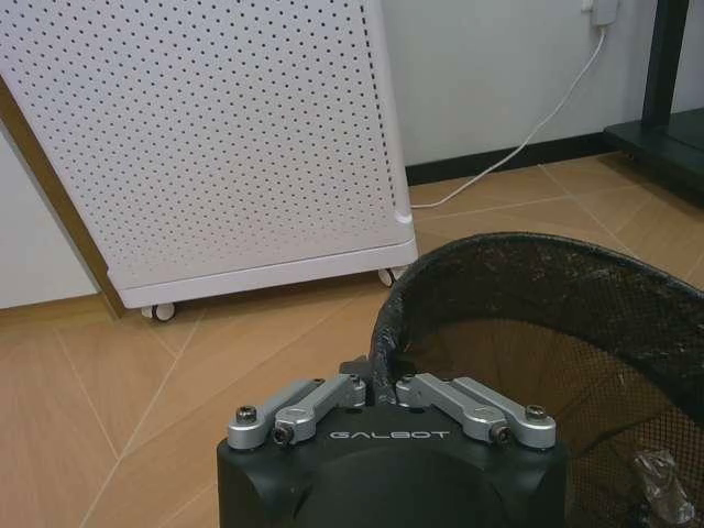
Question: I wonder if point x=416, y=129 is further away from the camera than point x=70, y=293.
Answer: Yes.

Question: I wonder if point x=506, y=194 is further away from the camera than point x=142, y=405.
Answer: Yes.

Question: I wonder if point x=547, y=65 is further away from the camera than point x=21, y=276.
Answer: Yes.

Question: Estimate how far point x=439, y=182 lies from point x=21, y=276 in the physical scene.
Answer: About 100.1 centimeters apart.

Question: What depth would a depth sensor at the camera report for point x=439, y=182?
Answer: 120.6 centimeters.

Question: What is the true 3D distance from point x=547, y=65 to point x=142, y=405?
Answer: It comes to 114.7 centimeters.

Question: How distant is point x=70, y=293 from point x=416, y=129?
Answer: Looks like 90.0 centimeters.

